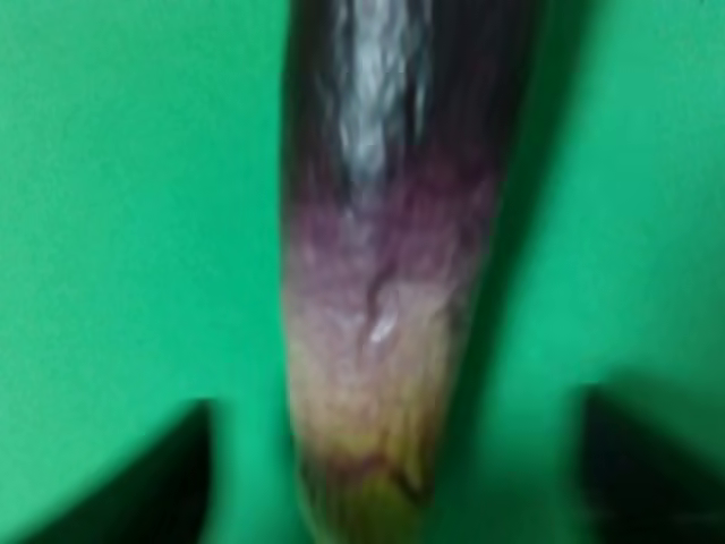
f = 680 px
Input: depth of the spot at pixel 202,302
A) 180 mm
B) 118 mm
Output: B
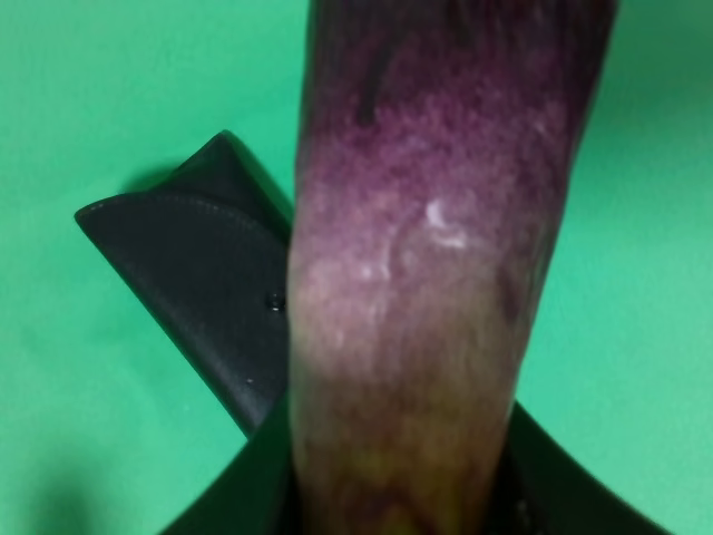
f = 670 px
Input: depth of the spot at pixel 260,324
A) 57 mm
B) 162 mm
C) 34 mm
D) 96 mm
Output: B
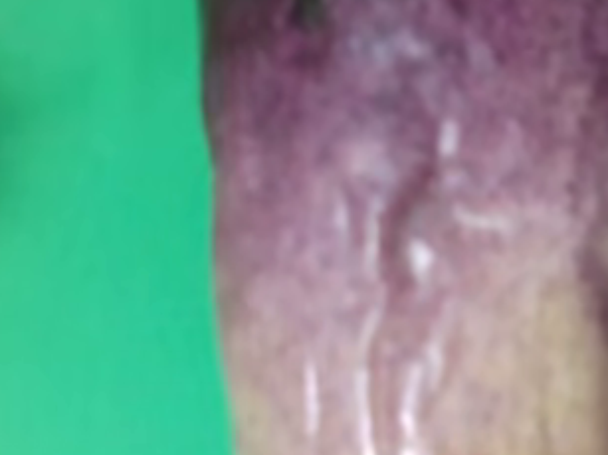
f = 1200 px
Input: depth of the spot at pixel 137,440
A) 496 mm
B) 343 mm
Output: B
